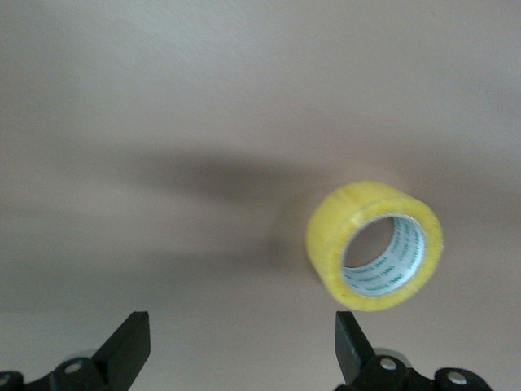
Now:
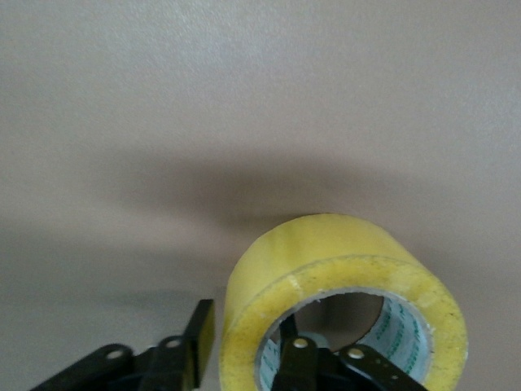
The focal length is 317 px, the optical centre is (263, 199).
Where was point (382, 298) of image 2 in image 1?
[394, 225]
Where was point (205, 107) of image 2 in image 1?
[305, 123]
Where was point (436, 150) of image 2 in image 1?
[422, 140]
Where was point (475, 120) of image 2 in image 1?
[441, 123]
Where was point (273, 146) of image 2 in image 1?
[339, 142]
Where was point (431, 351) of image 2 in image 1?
[426, 246]
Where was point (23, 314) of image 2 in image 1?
[193, 249]
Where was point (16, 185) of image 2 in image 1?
[199, 171]
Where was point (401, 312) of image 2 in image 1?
[406, 231]
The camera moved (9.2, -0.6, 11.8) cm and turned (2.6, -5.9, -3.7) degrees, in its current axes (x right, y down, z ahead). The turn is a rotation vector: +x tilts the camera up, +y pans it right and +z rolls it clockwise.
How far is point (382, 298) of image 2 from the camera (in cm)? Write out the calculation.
In image 1: (394, 225)
Lens distortion: small
With the camera's turn undone = (394, 225) rotated by (-2.6, 5.9, 3.7) degrees = (432, 251)
Parallax in x = 432 - 382 = 50 px
Pixels from centre = 432 - 263 = 169 px
Depth = (focal length * move right - pixels from centre * move ahead) / parallax = (317 * 9.2 - 169 * 11.8) / 50 = (2916.4 - 1994.2) / 50 = 922.2 / 50 = 18.4 cm
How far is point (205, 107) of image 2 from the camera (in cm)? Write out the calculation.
In image 1: (305, 123)
Lens distortion: small
With the camera's turn undone = (305, 123) rotated by (-2.6, 5.9, 3.7) degrees = (343, 141)
Parallax in x = 343 - 205 = 138 px
Pixels from centre = 343 - 263 = 80 px
Depth = (focal length * move right - pixels from centre * move ahead) / parallax = (317 * 9.2 - 80 * 11.8) / 138 = (2916.4 - 944) / 138 = 1972.4 / 138 = 14.3 cm
